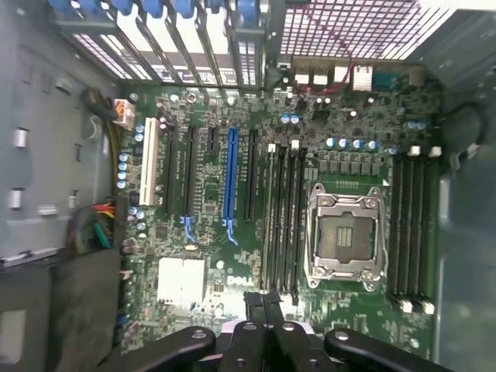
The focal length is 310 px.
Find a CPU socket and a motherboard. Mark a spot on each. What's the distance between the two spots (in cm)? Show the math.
CPU socket: at (345, 244), depth ≈ 29.8 cm
Motherboard: at (298, 195), depth ≈ 29.9 cm
Offset across the image ≈ 6.6 cm
Depth offset = 29.9 - 29.8 = 0.1 cm
Straight-line distance = √(offset across the image² + depth offset²) = √(6.6² + 0.1²) = 6.6 cm
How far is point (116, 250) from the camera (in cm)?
27.8
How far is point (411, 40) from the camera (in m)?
0.236
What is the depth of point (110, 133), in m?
0.298
